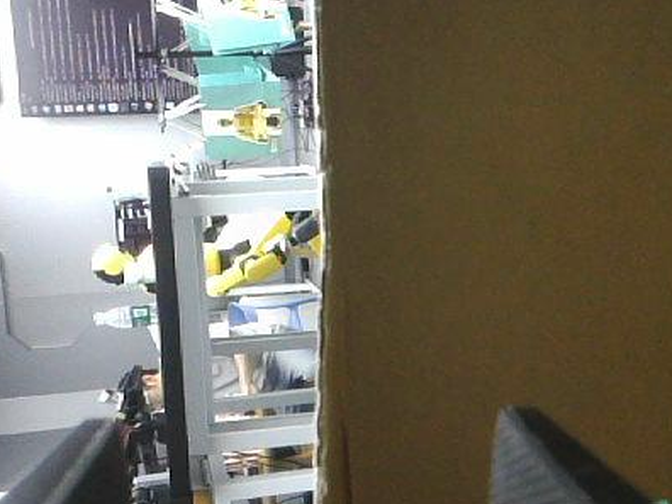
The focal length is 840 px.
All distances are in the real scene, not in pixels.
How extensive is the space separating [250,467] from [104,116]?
3.315 m

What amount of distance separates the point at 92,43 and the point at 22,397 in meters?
2.249

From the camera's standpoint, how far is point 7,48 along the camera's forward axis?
4784 mm

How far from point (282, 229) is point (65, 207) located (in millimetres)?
2265

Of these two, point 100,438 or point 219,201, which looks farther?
point 219,201

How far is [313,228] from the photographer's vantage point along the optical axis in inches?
127.89

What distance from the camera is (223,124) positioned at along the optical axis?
126.68 inches

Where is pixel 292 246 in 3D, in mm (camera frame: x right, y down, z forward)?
(-172, -20, 3325)

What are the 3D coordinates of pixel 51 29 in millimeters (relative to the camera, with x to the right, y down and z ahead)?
(-1633, -1279, 4786)

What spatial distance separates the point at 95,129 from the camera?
500.8 cm

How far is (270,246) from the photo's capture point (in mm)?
3361

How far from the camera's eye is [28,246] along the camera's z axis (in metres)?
5.086

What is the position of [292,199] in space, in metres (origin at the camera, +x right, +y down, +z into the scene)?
(-0.102, -0.124, 1.971)

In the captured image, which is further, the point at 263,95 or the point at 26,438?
the point at 26,438

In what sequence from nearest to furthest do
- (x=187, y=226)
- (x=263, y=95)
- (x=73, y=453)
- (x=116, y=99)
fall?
(x=73, y=453) < (x=187, y=226) < (x=263, y=95) < (x=116, y=99)

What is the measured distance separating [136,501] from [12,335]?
3.576m

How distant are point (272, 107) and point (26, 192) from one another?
2.418 metres

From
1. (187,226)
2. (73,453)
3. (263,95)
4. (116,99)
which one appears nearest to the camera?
(73,453)

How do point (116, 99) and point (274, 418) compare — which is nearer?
point (274, 418)

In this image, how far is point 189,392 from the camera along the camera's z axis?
1.914 meters

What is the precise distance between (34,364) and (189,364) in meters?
3.733

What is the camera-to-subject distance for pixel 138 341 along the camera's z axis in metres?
5.315

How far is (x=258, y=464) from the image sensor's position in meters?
2.287
